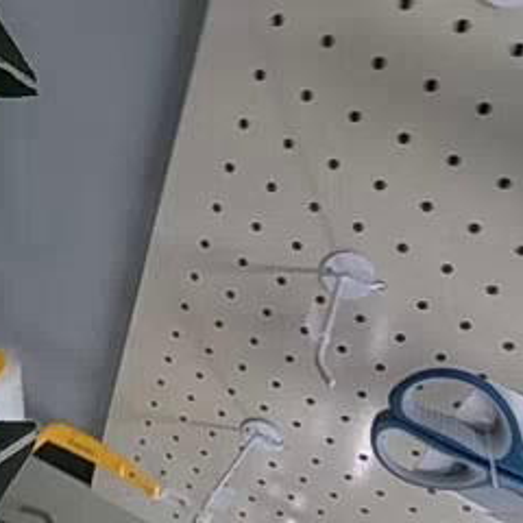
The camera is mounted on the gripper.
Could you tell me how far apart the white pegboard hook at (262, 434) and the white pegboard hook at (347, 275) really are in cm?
about 16.8 cm
